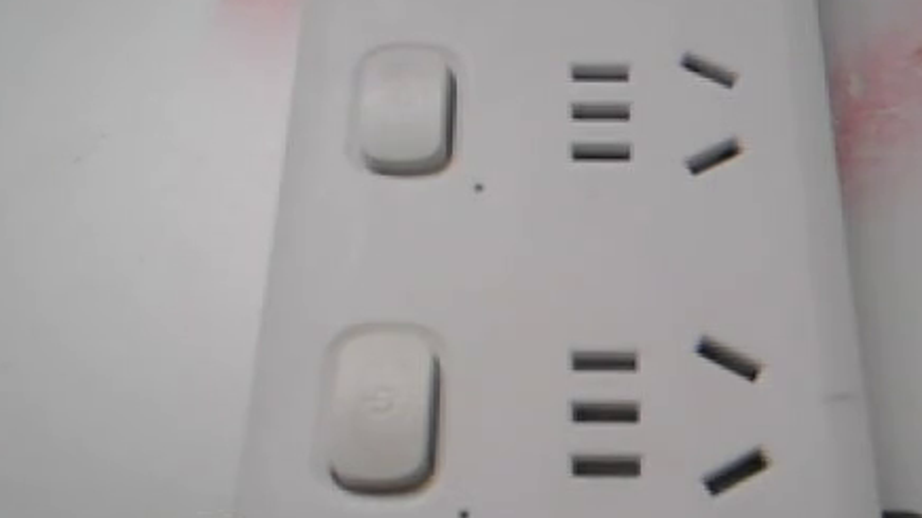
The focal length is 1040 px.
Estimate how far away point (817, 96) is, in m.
0.13
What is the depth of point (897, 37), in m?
0.17
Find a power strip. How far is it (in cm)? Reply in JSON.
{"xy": [557, 481], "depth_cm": 10.4}
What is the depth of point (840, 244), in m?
0.12
